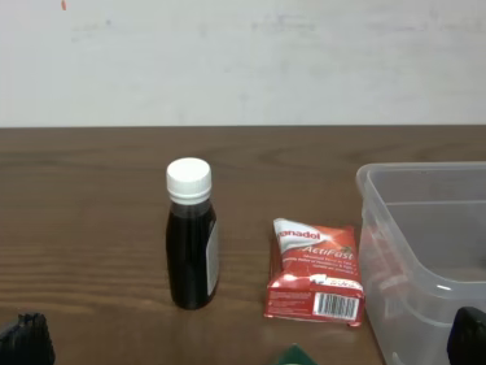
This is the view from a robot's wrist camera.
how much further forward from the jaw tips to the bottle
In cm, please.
17.3

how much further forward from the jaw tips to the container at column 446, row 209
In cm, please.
20.2

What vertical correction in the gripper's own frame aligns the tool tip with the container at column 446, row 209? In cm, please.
down by 8.4

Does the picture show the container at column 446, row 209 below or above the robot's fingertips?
above

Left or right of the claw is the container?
right

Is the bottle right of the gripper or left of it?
left

